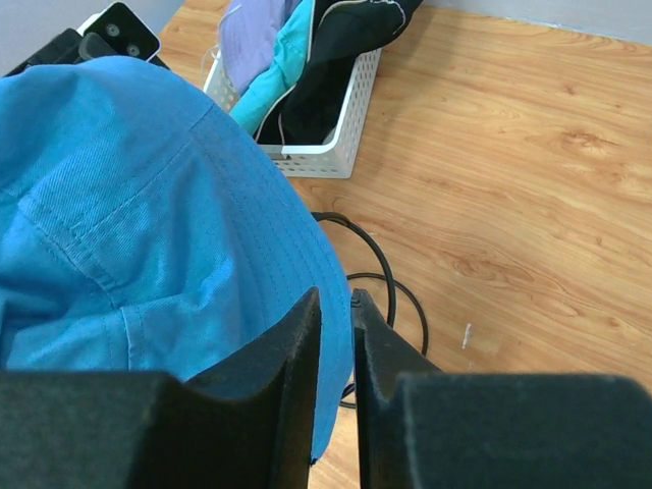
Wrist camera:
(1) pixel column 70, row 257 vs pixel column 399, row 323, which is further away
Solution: Probably pixel column 399, row 323.
